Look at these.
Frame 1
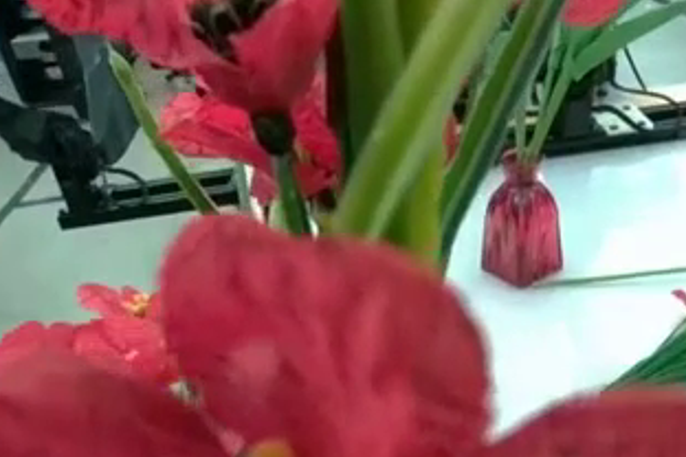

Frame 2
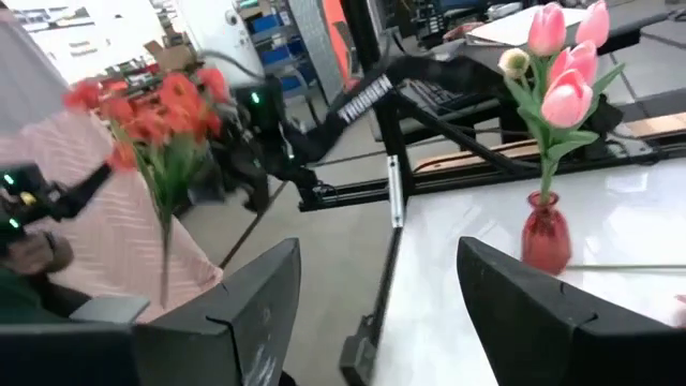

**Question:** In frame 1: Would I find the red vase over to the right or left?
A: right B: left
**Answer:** A

